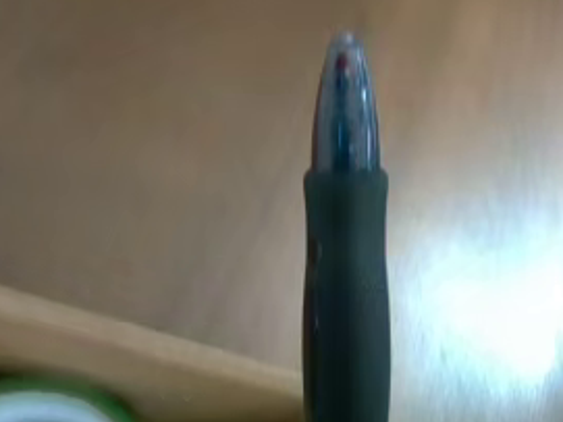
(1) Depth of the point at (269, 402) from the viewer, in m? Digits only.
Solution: 0.26
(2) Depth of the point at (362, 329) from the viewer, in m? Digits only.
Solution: 0.09
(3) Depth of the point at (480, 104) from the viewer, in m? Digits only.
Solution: 0.48
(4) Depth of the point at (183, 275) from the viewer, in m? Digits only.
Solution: 0.35
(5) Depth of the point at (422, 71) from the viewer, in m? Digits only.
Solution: 0.48
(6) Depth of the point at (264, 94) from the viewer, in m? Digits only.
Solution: 0.43
